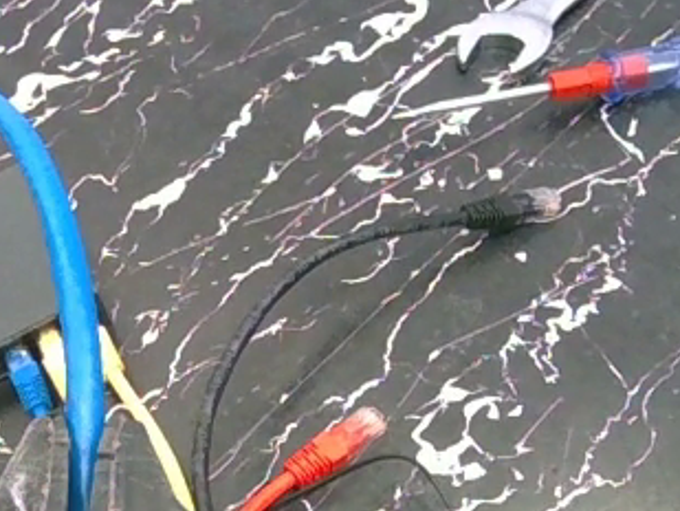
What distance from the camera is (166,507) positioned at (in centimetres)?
10.0

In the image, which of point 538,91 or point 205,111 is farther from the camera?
point 205,111

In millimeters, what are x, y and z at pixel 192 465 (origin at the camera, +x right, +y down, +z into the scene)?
(-56, 79, 353)

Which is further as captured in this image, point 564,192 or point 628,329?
point 564,192

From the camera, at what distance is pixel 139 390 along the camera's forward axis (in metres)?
0.400

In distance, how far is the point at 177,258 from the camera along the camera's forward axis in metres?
0.444

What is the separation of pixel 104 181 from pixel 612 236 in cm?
23.8

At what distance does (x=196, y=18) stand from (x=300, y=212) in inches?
6.56

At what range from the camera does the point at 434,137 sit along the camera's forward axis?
1.568 feet

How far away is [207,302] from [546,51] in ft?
0.688

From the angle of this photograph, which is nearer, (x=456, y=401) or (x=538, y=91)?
(x=456, y=401)

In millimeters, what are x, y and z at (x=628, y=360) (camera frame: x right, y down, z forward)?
(107, 41, 394)

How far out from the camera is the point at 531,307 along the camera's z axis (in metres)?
0.412

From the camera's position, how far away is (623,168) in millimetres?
455

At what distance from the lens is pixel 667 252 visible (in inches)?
16.72

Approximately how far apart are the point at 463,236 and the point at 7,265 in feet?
0.668

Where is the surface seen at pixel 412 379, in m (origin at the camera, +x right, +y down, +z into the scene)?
(0.027, 0.050, 0.394)

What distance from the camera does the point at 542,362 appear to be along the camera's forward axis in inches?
15.56

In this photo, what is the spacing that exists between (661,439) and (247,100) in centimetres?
26.0

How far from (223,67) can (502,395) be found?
0.245 m

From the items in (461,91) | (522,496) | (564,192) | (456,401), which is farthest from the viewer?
(461,91)

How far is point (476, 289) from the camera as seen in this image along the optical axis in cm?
42.0

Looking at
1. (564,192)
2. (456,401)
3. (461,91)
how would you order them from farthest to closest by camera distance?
(461,91)
(564,192)
(456,401)
